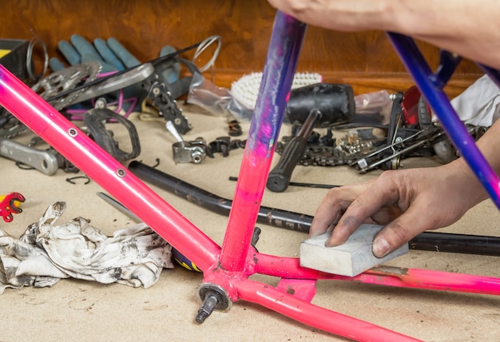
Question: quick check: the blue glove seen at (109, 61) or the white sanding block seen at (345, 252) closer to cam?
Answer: the white sanding block

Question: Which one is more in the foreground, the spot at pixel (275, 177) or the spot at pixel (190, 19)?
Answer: the spot at pixel (275, 177)

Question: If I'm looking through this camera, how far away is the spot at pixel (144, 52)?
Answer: about 174 cm

